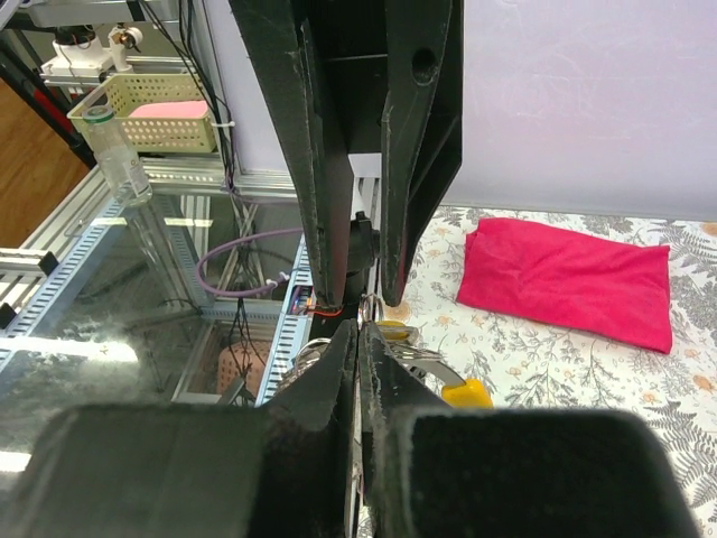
Give the 3D distance separating the spot at [76, 31] and the spot at [417, 99].
around 1.443 m
Camera distance of the spot at [555, 146]?
around 0.769 m
For this image, determine the depth of the spot at [76, 31].
around 1.178 m
nearer the camera? the spot at [111, 249] or the spot at [254, 48]
the spot at [254, 48]
How far off is the spot at [555, 146] from the spot at [53, 494]?
around 0.857 m
How far from the camera would you say the spot at [417, 99] is?
around 0.136 m
